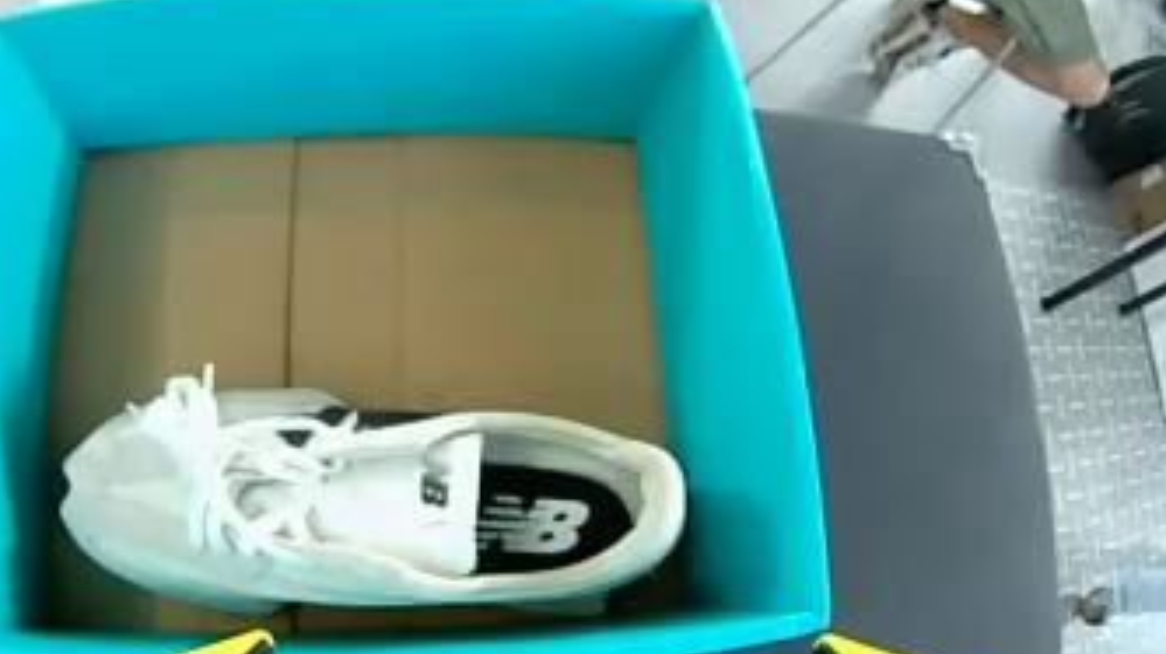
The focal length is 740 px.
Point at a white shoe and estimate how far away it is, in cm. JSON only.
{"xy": [376, 505], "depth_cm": 27.7}
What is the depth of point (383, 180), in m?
0.416
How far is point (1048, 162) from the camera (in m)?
1.671
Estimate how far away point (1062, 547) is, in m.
1.352
